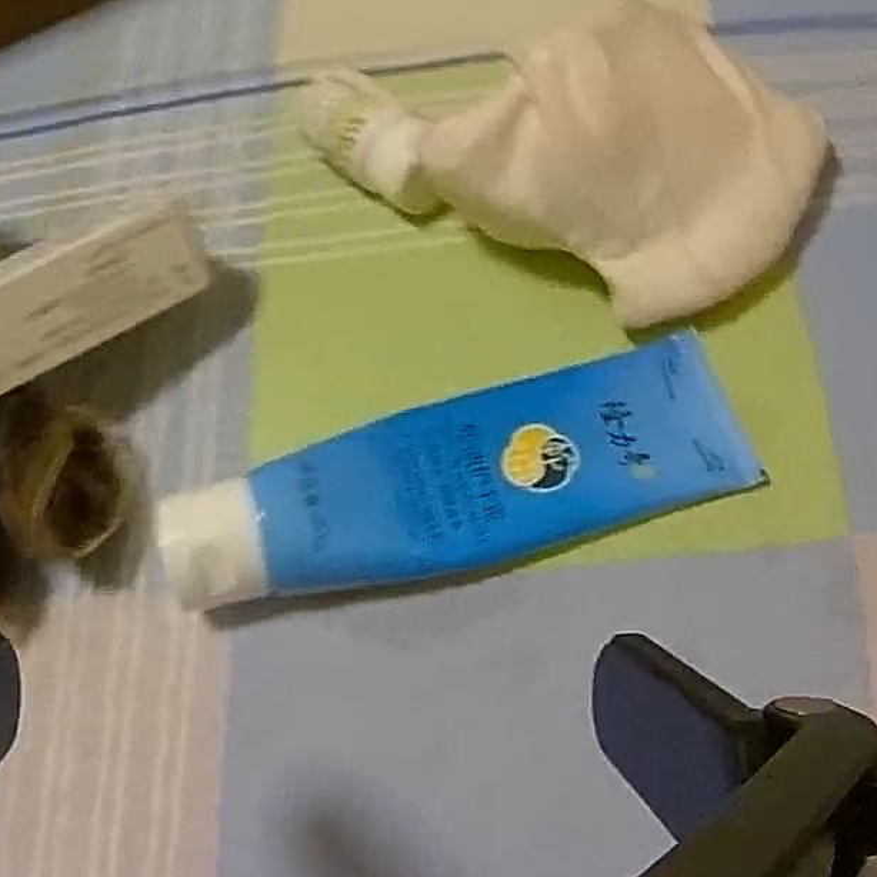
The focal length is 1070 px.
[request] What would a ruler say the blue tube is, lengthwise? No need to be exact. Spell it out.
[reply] Fourteen centimetres.
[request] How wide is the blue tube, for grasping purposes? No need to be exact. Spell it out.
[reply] Four centimetres.
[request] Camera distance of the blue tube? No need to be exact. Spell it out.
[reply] Twenty-five centimetres.
